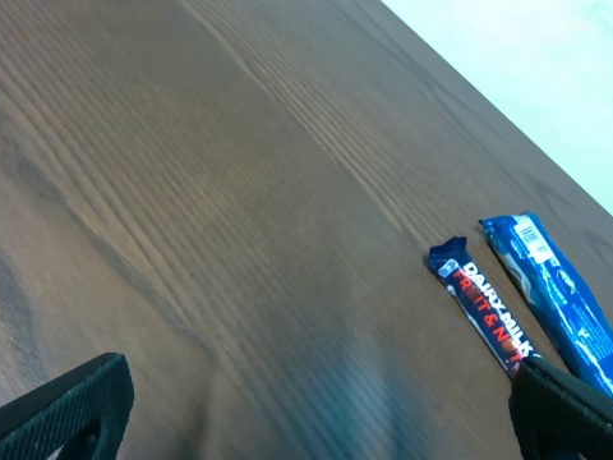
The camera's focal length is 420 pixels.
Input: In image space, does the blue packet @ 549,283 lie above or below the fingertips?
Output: Above
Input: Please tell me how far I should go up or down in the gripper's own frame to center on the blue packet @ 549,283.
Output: 111mm down
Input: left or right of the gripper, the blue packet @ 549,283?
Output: Right
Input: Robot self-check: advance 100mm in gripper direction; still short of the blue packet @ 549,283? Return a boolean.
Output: True
